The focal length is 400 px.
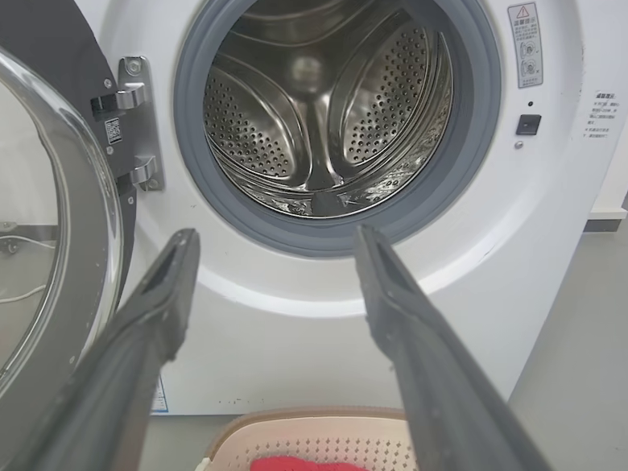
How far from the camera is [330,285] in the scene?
1.710 feet

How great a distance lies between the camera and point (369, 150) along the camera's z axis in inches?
31.77

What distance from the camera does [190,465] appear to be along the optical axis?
0.580 m

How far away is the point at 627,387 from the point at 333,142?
28.15 inches

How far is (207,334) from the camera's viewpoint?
52.5cm

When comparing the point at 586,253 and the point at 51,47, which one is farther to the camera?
the point at 586,253

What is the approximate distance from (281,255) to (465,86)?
11.20 inches

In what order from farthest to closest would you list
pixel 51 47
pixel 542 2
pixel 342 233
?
1. pixel 342 233
2. pixel 542 2
3. pixel 51 47

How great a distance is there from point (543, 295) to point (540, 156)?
7.73 inches

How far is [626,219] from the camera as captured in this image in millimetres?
1302

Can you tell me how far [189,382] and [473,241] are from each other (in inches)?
17.36

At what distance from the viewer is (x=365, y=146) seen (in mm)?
810

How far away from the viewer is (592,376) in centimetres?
76.7

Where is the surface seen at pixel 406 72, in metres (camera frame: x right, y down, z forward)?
(0.167, -0.294, 0.705)

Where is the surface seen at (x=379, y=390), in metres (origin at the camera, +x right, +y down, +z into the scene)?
(0.098, 0.235, 0.613)

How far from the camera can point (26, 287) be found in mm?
279

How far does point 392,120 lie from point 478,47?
1.246 feet

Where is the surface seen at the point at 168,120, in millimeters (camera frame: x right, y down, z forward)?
(-155, -122, 400)

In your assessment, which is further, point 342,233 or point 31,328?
point 342,233

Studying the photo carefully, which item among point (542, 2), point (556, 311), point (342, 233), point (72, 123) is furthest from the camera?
point (556, 311)

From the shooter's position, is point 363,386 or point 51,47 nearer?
point 51,47

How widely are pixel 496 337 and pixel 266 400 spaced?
1.135ft

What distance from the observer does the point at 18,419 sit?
0.927 feet
